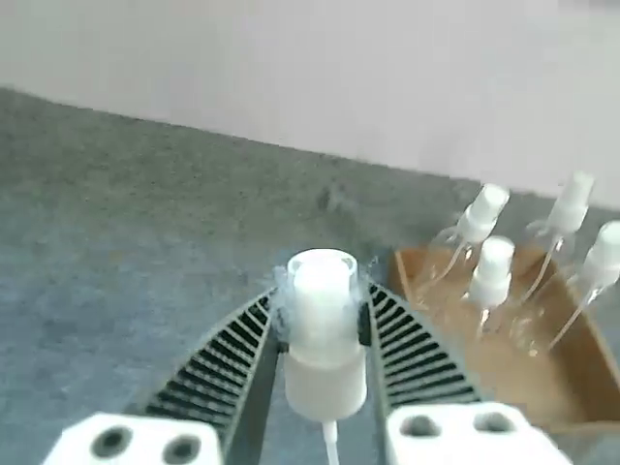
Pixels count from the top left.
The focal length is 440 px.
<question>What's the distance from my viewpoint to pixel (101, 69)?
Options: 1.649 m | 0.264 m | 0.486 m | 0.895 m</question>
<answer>0.486 m</answer>
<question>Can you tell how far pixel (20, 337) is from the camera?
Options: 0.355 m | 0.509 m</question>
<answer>0.355 m</answer>
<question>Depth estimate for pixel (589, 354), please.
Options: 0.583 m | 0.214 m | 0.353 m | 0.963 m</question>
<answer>0.353 m</answer>
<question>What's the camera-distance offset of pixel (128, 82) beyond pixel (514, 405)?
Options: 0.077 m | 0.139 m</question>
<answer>0.139 m</answer>
